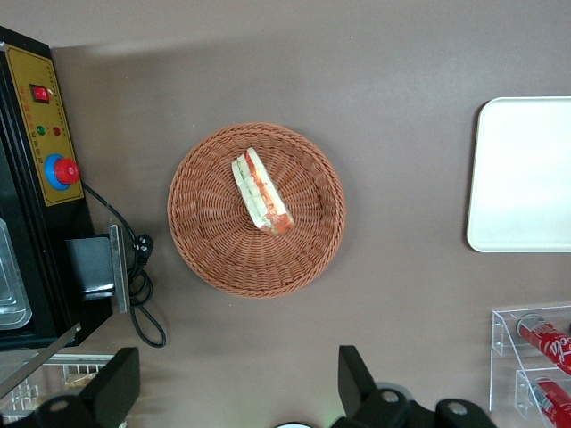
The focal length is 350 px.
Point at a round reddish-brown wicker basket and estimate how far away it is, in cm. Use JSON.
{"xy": [215, 259], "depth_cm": 61.4}
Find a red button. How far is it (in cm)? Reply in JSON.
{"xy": [67, 171], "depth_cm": 54.8}
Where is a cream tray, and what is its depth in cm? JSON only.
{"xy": [526, 178], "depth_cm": 59.3}
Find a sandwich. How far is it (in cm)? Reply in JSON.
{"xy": [260, 191], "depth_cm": 52.8}
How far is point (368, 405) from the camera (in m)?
0.104
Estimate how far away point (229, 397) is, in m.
0.698
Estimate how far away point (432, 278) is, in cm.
63.7
